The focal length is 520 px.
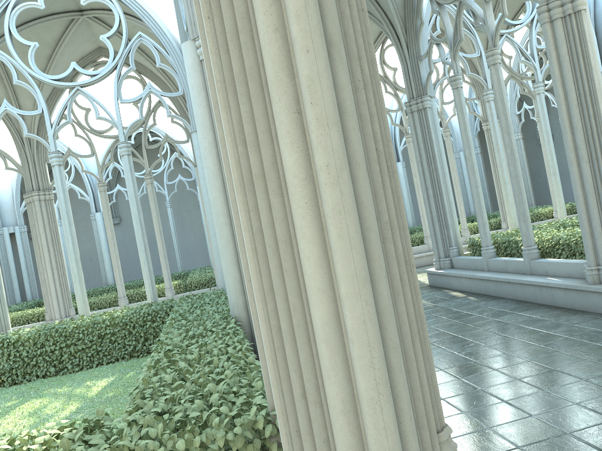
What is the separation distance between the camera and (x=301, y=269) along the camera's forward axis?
6.64ft

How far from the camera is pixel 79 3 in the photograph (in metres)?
12.0

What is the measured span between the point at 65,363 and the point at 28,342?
27.8 inches

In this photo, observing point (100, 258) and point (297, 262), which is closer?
point (297, 262)

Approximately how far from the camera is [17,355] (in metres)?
8.64

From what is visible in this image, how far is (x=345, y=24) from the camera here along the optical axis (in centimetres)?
213

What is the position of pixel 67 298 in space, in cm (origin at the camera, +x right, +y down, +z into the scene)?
(-634, 198, 1419)

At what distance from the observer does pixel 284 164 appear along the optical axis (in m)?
2.00

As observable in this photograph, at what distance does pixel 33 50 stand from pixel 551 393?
10.2 metres

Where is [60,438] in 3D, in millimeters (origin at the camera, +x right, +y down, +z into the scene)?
(-1242, 1105, 2697)

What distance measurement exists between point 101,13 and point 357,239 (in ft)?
39.9

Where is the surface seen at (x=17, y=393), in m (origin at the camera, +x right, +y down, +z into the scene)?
(-4.35, 2.58, 7.99)

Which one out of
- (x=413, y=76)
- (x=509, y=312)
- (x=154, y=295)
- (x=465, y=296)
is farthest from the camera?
(x=413, y=76)

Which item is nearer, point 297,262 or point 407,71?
point 297,262

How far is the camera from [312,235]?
1.97 metres

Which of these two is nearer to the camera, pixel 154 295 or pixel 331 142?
pixel 331 142

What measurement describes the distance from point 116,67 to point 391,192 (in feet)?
30.9

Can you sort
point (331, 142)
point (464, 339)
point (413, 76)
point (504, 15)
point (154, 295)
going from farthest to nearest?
point (413, 76) → point (154, 295) → point (504, 15) → point (464, 339) → point (331, 142)

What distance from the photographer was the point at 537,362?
5259mm

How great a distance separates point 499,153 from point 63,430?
35.4 feet

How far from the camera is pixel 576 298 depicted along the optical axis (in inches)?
277

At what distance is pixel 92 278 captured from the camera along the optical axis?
2626cm

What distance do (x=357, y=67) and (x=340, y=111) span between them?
0.26 m
